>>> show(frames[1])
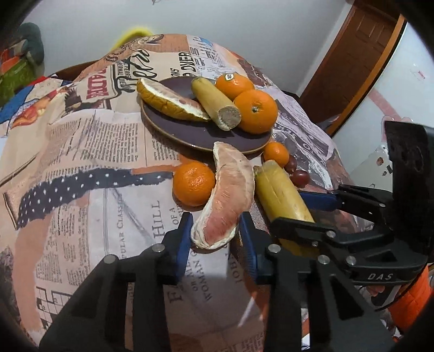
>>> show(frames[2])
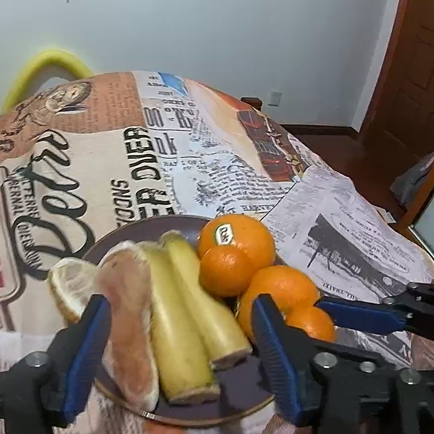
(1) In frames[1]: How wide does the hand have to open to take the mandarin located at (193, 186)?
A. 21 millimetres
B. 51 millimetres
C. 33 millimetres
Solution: C. 33 millimetres
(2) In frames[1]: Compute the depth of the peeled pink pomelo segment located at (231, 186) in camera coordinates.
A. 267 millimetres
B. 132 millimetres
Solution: B. 132 millimetres
